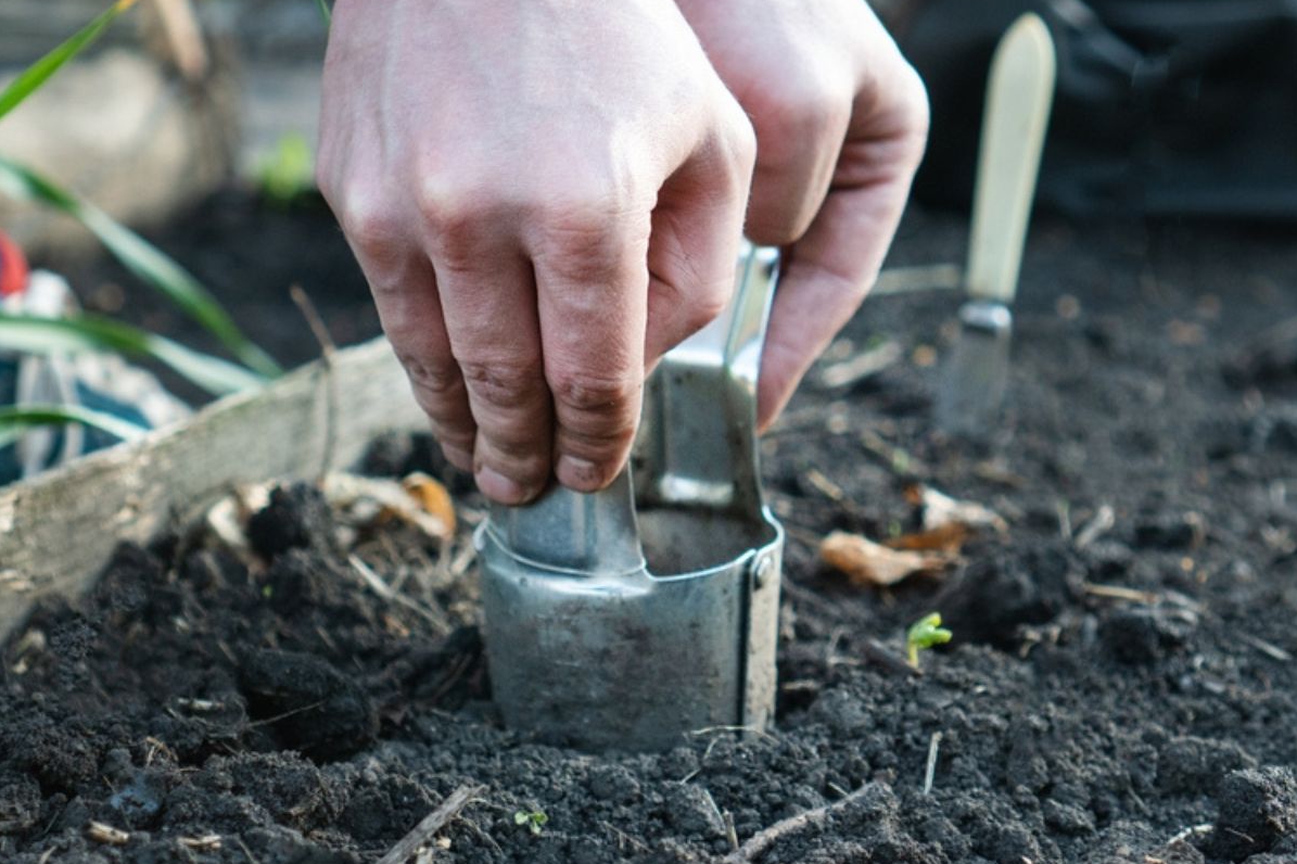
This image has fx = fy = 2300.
Out of the surface at (569, 155) and the garden knife, the one further from the camera is the garden knife.
The camera is separated from the surface at (546, 718) by 63 cm.
The nearer to the camera, of the surface at (957, 41) and the surface at (405, 534), is the surface at (405, 534).
